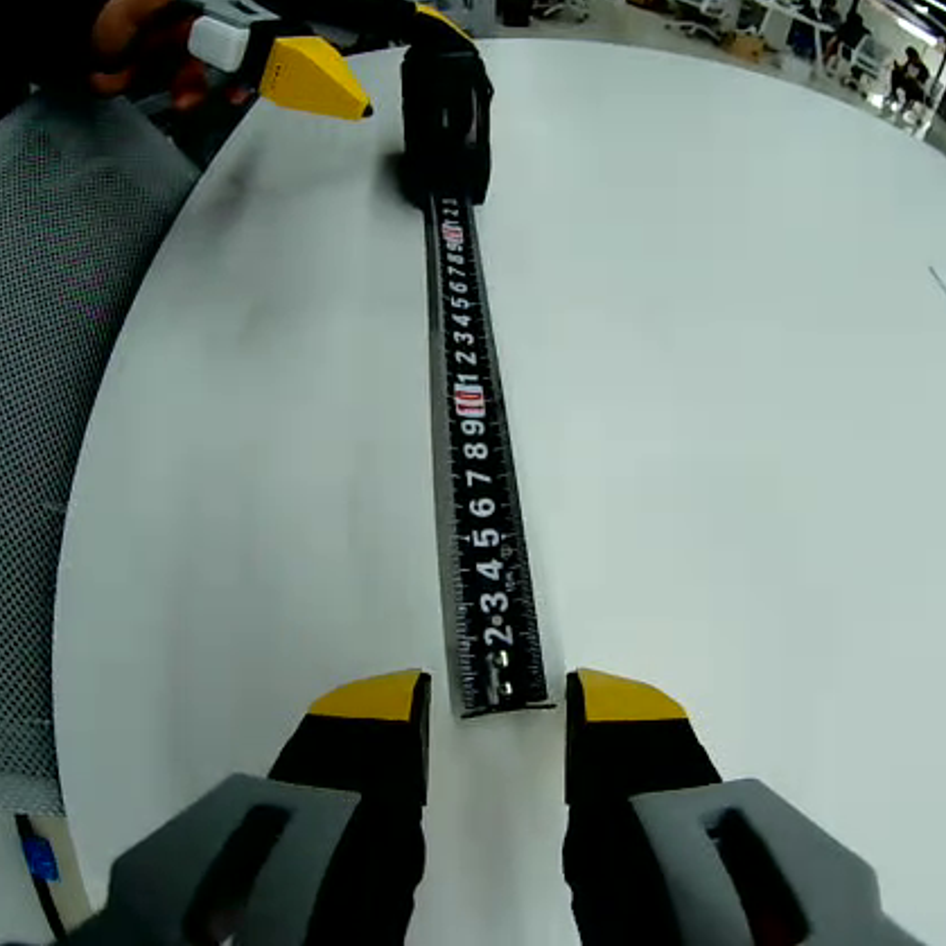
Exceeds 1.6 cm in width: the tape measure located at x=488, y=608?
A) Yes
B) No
A)
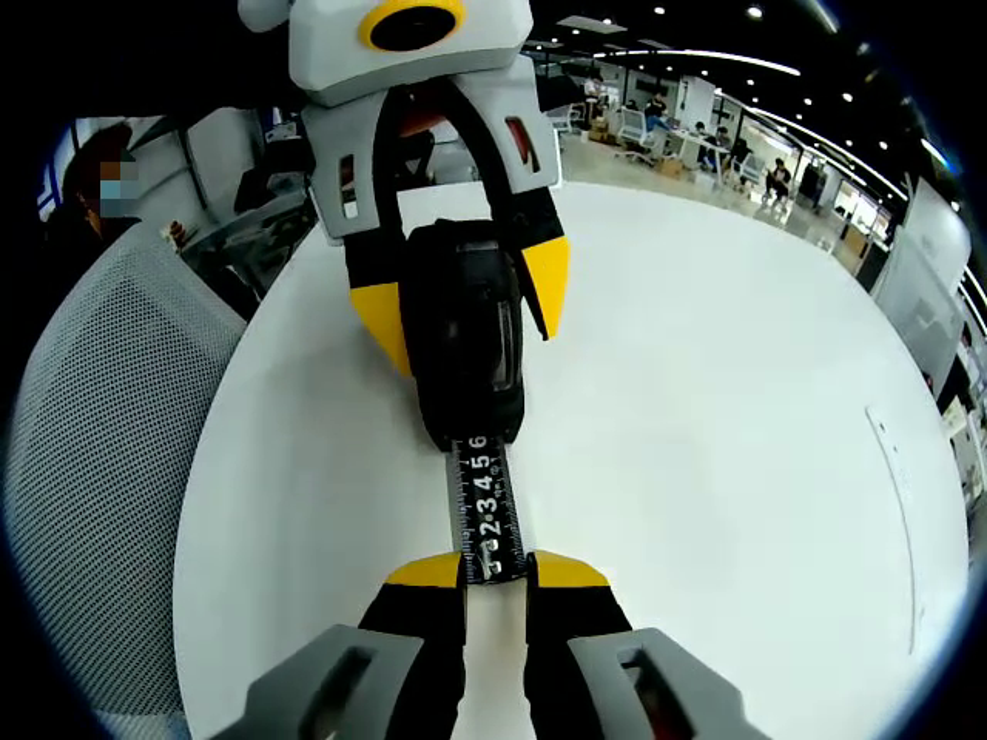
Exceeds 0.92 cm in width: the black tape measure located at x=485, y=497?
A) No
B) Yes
B)
